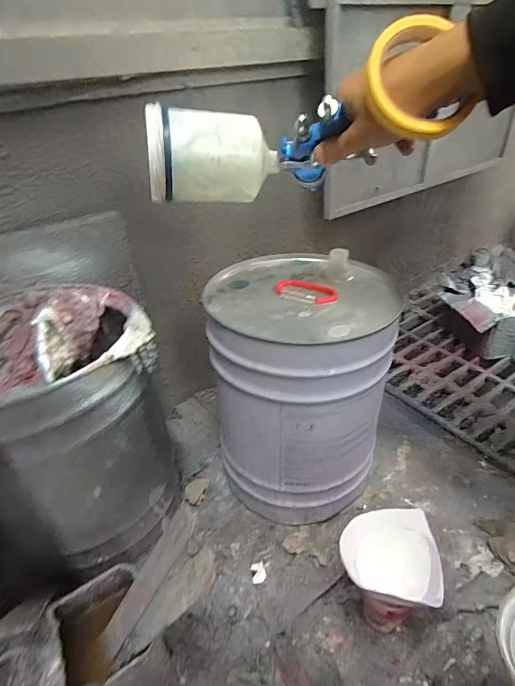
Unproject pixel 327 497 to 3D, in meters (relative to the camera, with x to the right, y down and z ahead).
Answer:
(0.104, 0.230, 0.574)

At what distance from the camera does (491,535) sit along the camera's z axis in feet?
1.858

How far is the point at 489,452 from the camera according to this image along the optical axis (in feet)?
2.278

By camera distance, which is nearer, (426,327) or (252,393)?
(252,393)

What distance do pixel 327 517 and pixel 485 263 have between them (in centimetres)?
72.2

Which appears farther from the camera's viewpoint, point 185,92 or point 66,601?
point 185,92

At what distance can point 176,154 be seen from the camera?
1.284 ft

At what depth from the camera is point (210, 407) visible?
848 millimetres

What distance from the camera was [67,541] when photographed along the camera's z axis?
1.658 feet

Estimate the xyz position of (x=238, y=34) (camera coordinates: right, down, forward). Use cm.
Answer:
(-2.8, -46.0, 60.2)

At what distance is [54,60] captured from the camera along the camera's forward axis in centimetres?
49.6

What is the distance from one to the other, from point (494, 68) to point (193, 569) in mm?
441

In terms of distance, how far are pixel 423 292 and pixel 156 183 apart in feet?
3.159

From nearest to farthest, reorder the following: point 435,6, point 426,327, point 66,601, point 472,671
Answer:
point 66,601 → point 472,671 → point 435,6 → point 426,327

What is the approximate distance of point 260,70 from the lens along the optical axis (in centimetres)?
63.5

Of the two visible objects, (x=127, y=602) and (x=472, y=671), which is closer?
(x=127, y=602)

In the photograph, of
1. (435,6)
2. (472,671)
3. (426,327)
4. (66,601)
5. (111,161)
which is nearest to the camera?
(66,601)

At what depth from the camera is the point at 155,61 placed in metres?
0.545

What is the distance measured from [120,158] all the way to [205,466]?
52.1cm

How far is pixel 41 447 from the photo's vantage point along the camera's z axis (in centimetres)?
41.8

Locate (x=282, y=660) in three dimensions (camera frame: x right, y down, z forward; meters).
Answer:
(0.029, 0.365, 0.444)

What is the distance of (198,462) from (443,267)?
0.968 meters

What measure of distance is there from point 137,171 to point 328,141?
1.118ft
